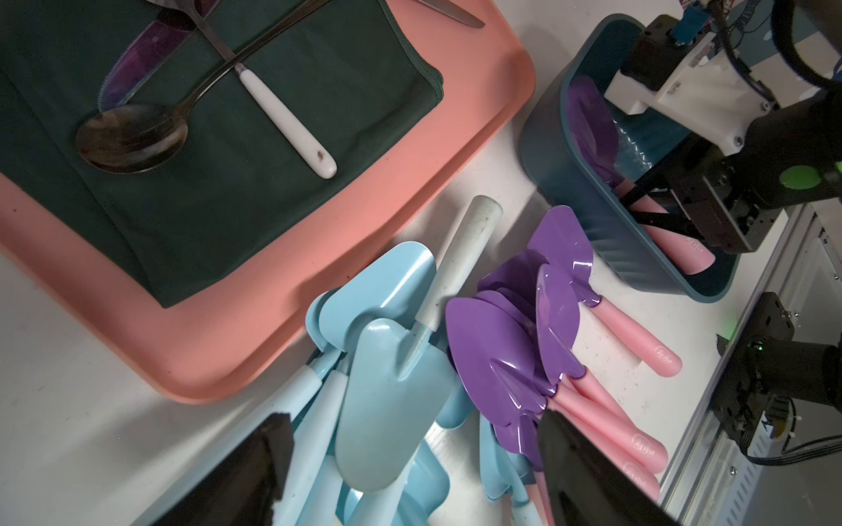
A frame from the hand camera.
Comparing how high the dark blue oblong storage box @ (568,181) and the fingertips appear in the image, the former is higher.
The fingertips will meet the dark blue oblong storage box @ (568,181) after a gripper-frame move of 13.1 centimetres right, 2.7 centimetres up and 19.1 centimetres forward.
